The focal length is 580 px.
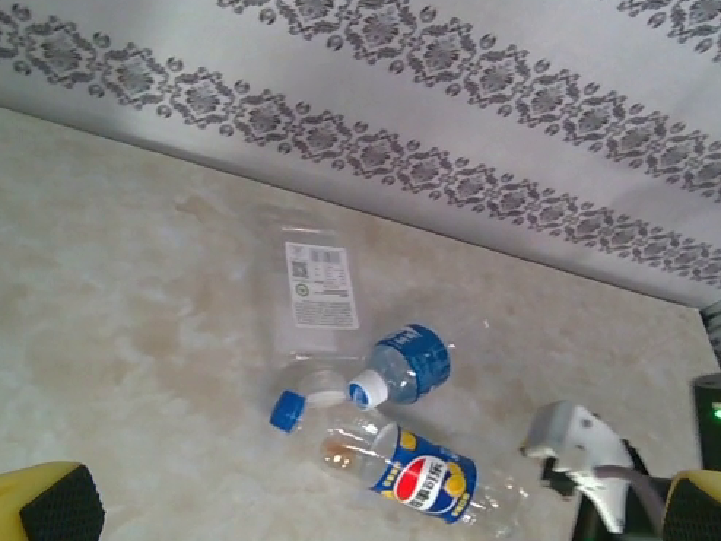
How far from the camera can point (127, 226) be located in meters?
0.519

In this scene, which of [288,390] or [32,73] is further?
[32,73]

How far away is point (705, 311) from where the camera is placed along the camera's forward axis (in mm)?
886

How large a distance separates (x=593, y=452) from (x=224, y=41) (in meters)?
0.431

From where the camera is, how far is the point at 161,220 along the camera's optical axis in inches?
21.17

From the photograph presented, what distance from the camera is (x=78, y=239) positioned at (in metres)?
0.493

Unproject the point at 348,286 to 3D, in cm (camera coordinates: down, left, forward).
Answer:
(1.5, 1.1, 52.2)

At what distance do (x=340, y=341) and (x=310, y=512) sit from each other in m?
0.139

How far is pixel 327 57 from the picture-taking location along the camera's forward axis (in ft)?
1.669

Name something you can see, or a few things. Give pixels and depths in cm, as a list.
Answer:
- flat white-labelled bottle (315, 290): 50.5 cm
- blue-sleeved bottle (407, 357): 49.6 cm

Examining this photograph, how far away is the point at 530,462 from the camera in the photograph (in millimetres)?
570

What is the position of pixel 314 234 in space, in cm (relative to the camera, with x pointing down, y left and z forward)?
(-3.4, 4.3, 54.0)

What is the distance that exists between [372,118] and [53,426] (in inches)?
15.03

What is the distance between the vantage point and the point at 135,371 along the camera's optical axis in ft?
1.492

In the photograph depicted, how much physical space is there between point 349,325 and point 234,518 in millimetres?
178

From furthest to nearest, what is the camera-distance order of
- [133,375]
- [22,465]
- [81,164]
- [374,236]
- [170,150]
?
[374,236], [170,150], [81,164], [133,375], [22,465]

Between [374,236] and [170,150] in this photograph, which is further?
[374,236]

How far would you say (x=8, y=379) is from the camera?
0.413 metres
